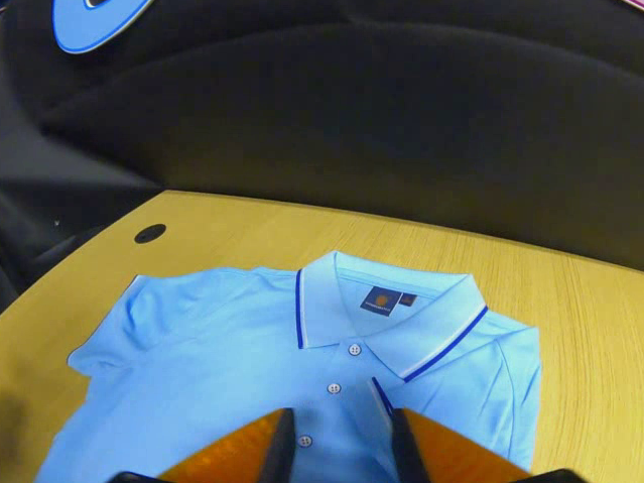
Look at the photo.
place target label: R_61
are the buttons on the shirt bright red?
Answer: No, they're white or pale.
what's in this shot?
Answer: A light blue polo shirt lies on a wood-look table, with blurry orange and black gripper fingers at the bottom and a large dark surface behind.
Distance of the light blue polo shirt near (x=219, y=374) relative to the spot at (x=426, y=276)? A rough figure will do.
Answer: ~20 cm.
What's the depth of the spot at (x=333, y=281) in this frame? A rough figure will do.
Answer: ~29 cm.
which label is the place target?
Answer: R_61
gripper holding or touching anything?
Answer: Can't tell; fingers overlap the shirt in view.
What is the true 3D distance from the spot at (x=447, y=80) to the spot at (x=478, y=146)? A rough figure will do.
Answer: ~7 cm.
